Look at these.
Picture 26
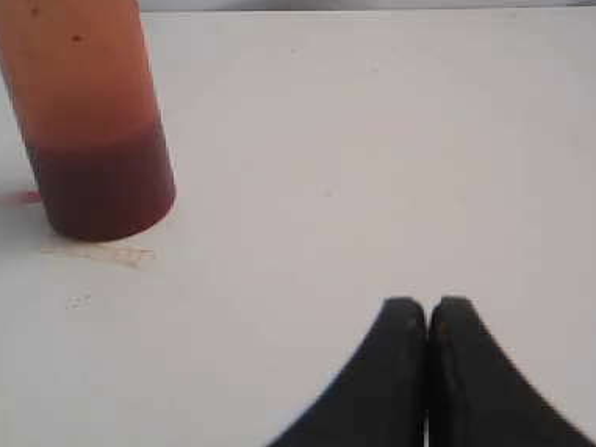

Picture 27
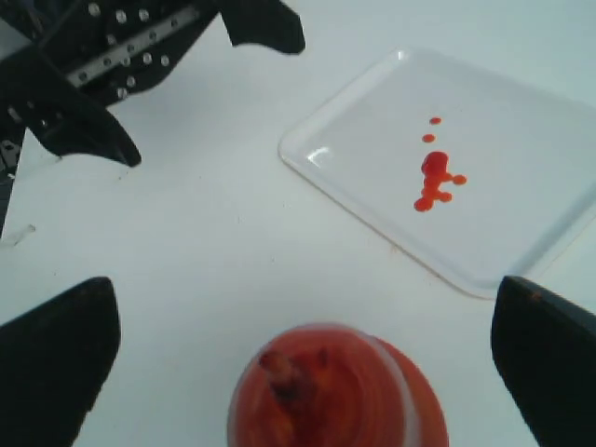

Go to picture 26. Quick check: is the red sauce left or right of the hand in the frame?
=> left
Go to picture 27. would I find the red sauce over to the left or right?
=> right
